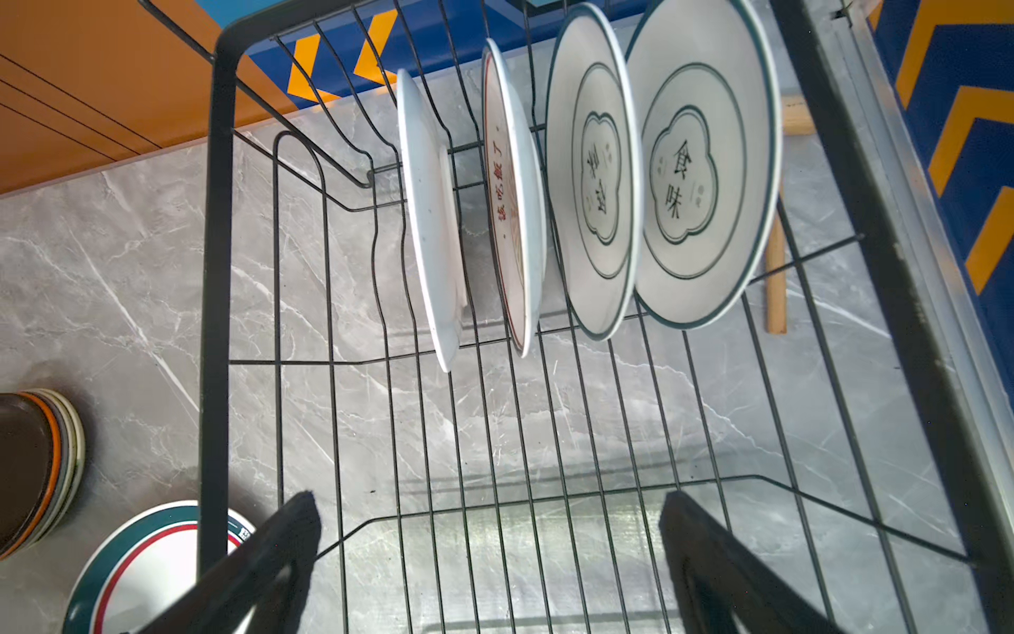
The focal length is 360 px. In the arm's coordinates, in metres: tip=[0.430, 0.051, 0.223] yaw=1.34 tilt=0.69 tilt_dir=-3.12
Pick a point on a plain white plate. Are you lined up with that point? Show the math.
Plain white plate: at (433, 220)
Going straight down, the gripper lands at: (542, 424)
Gap right in the image ≈ -0.039 m
Gap up in the image ≈ 0.104 m
Image right, in the arm's axes = (cos(yaw), sin(yaw)) = (cos(1.34), sin(1.34)) = (0.229, 0.973)
Image up, in the arm's axes = (-sin(yaw), cos(yaw)) = (-0.973, 0.229)
Move = gap right × image right + gap up × image up = -0.039 × (0.229, 0.973) + 0.104 × (-0.973, 0.229) = (-0.110, -0.014) m
Goal = tip + move = (0.430, 0.051) + (-0.110, -0.014) = (0.320, 0.037) m
Length of the move = √((-0.110)² + (-0.014)²) = 0.111 m
Lined up (within 0.02 m)? 0.111 ≥ 0.02, so no
